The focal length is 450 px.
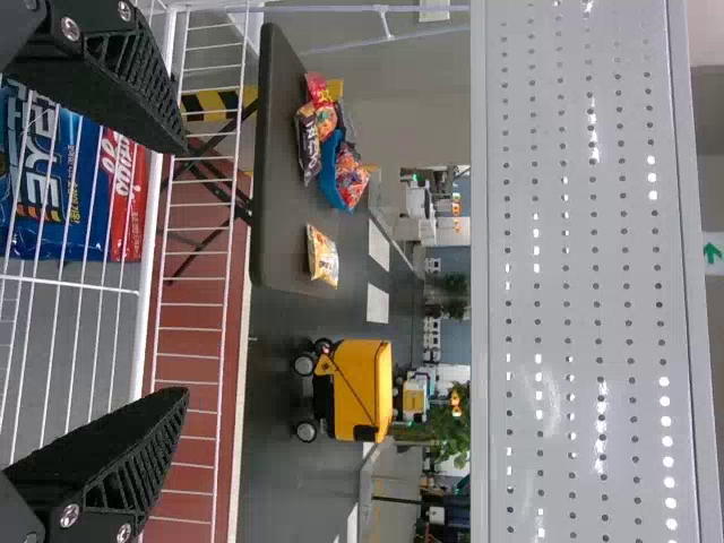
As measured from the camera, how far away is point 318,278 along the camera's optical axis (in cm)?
161.1

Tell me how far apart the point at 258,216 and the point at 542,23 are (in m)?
0.90

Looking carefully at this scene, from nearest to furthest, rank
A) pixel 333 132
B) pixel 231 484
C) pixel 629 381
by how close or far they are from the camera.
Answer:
pixel 629 381, pixel 333 132, pixel 231 484

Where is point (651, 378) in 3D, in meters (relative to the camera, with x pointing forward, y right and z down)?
(0.352, 0.226, 0.088)

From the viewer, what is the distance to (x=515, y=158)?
1.313 ft

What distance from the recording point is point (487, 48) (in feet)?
1.38

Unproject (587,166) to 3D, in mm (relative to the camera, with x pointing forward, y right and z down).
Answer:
(386, 192, -89)

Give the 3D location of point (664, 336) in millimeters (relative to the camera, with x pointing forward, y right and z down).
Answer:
(354, 238, 54)

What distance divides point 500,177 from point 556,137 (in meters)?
0.06

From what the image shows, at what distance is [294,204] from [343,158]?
1.140 ft

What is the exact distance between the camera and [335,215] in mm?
1805

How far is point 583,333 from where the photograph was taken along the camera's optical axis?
0.37 m

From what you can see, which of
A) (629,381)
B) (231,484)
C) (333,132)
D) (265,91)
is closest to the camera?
(629,381)

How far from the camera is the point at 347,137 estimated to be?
171.4 centimetres

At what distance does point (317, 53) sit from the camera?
5.621 ft

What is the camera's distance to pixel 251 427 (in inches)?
111.35

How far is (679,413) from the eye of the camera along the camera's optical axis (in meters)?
0.34

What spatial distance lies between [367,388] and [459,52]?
2.42 metres

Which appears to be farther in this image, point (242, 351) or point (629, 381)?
point (242, 351)

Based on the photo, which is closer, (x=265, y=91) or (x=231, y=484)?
(x=265, y=91)

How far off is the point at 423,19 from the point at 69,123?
60.05 inches

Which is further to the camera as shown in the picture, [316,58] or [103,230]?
[316,58]

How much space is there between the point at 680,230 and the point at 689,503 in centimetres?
21.2
